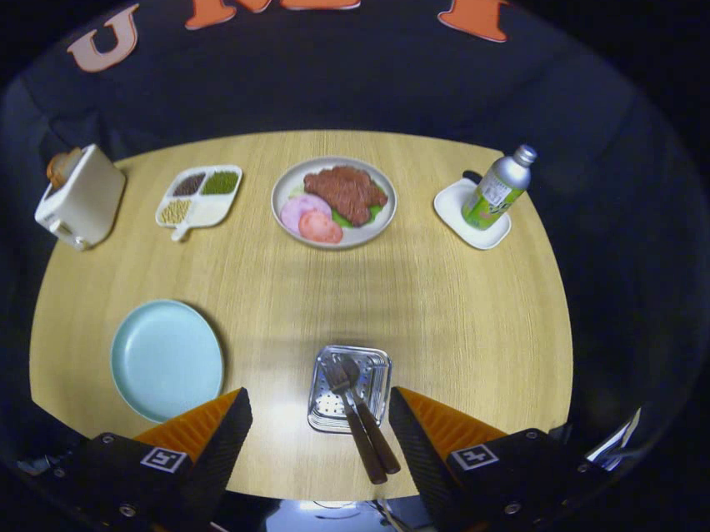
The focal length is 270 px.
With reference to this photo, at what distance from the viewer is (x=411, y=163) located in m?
0.493

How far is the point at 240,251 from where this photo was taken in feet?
1.270

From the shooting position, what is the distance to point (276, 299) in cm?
35.7

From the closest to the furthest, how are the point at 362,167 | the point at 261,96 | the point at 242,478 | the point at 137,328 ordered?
the point at 242,478, the point at 137,328, the point at 362,167, the point at 261,96

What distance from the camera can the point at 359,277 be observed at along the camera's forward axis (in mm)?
379

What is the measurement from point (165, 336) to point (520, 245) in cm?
60.1

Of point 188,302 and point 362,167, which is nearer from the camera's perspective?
point 188,302

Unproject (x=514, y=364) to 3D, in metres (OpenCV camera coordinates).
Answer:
(0.243, 0.158, 0.330)

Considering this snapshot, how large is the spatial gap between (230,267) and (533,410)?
21.12 inches

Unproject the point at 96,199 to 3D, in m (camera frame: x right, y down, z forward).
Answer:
(-0.484, -0.166, 0.329)

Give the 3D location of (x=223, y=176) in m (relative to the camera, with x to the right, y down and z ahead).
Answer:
(-0.231, -0.192, 0.432)

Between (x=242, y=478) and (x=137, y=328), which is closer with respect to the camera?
(x=242, y=478)

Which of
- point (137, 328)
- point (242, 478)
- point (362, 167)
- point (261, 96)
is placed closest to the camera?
point (242, 478)

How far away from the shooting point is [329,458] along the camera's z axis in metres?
0.261

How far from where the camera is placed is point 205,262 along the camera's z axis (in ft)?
1.229

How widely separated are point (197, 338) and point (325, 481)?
0.286m

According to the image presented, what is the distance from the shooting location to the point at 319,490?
0.765 ft

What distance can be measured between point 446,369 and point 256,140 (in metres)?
0.608

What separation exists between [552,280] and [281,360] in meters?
0.474

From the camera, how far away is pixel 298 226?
1.284 ft

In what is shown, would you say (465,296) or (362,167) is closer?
(465,296)

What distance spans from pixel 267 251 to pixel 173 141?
0.587m

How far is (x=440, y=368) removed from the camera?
0.325 m
